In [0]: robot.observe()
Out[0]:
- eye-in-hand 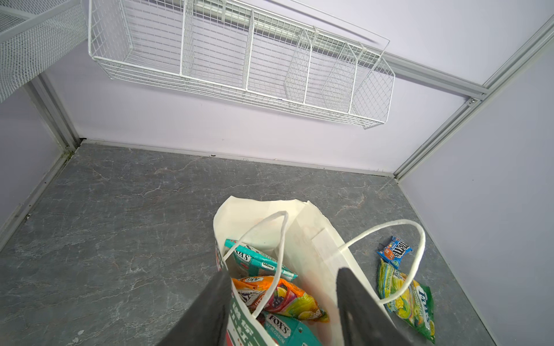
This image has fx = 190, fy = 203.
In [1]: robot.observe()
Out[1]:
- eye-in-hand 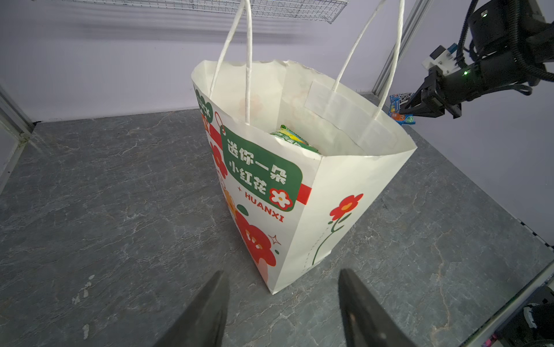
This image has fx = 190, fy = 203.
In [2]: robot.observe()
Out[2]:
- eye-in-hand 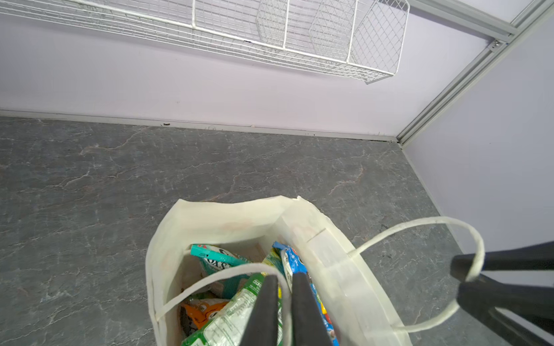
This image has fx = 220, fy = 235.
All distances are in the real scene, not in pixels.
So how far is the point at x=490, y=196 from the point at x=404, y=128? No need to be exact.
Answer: about 328 millimetres
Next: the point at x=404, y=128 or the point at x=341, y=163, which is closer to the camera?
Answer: the point at x=341, y=163
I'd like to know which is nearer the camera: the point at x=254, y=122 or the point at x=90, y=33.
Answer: the point at x=90, y=33
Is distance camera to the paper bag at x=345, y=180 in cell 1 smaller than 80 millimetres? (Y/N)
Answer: N
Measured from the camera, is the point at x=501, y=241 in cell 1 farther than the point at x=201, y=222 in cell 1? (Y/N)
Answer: Y
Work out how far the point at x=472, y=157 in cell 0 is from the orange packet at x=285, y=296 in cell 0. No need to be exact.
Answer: about 784 millimetres
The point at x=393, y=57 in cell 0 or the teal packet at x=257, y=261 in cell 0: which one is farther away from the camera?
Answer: the point at x=393, y=57 in cell 0
